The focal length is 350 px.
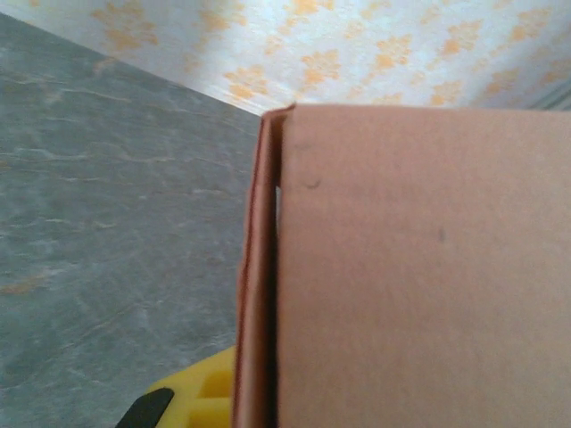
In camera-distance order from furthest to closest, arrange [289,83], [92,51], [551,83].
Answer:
[551,83], [289,83], [92,51]

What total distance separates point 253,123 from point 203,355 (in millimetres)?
301

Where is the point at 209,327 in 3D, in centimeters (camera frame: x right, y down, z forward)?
(-5.4, 8.5, 26.3)

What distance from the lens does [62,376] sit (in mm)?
193

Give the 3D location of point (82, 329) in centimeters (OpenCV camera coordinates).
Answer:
(-12.1, 7.0, 21.1)

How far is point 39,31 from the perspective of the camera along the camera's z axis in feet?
1.034

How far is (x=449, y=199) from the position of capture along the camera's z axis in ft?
0.119

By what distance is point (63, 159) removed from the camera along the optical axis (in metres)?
0.263

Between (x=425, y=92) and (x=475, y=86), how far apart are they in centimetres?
8.8

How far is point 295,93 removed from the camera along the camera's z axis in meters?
0.460

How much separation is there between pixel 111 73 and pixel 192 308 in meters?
0.245

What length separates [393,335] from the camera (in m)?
0.032

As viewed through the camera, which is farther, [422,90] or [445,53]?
[422,90]

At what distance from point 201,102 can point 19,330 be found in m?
0.296

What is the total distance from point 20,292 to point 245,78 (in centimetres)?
32.2

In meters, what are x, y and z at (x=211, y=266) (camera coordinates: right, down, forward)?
(-0.058, 0.043, 0.295)

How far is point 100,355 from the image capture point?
210 mm

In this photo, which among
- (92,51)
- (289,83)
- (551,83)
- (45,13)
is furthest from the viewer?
(551,83)

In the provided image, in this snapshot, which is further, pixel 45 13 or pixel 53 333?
pixel 45 13

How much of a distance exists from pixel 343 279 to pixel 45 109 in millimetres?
323

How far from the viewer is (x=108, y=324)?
22.2cm

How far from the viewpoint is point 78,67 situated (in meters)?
0.321

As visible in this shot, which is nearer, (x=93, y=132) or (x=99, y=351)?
(x=99, y=351)
